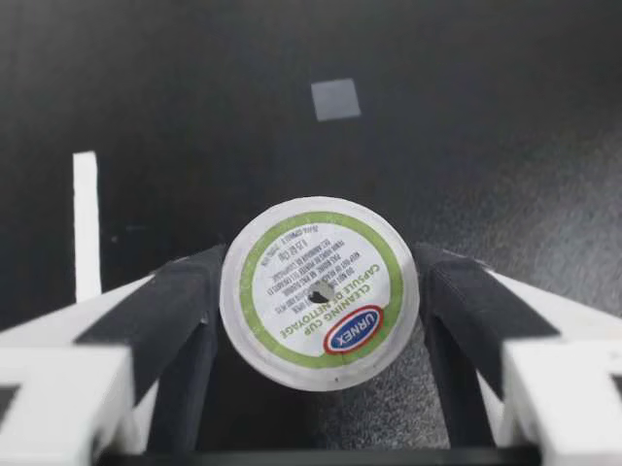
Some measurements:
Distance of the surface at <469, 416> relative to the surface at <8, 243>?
I get 7.1 inches.
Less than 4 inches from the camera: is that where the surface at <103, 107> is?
No.
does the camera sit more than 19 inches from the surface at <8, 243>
No.
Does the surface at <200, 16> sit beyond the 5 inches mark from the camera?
Yes.
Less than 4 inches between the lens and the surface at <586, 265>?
No.
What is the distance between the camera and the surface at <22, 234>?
The depth is 8.5 inches.
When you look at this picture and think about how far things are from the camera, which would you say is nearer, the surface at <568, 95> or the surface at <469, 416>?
Closer: the surface at <469, 416>
